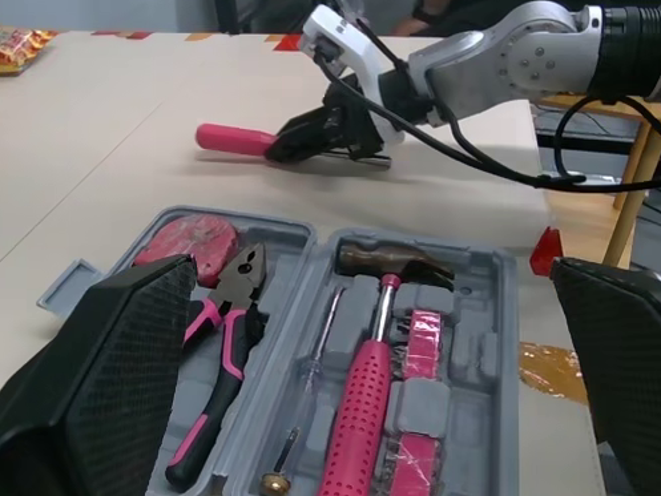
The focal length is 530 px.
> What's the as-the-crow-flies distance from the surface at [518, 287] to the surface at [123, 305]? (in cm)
roughly 28.4 cm
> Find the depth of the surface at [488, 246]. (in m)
Somewhere near 0.341 m.
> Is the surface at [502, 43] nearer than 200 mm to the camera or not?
No.
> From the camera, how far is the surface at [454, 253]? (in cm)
Roughly 34.2 cm from the viewpoint.
